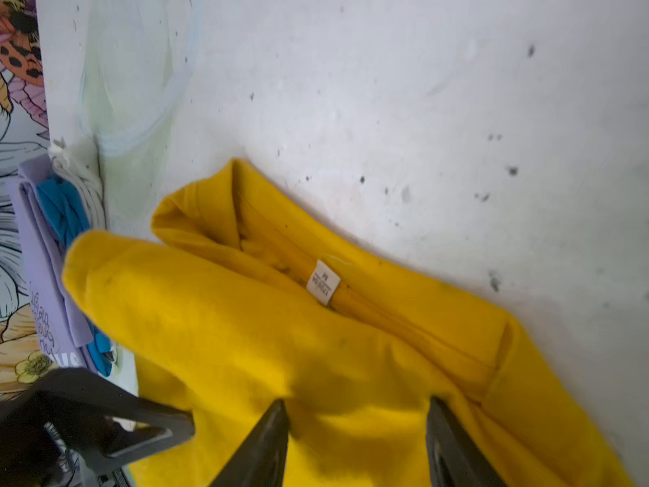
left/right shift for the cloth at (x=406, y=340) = Right 19 millimeters.
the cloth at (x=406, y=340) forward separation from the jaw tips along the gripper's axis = 13 millimeters.
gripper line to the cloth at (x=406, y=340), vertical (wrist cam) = Up 19 millimeters.
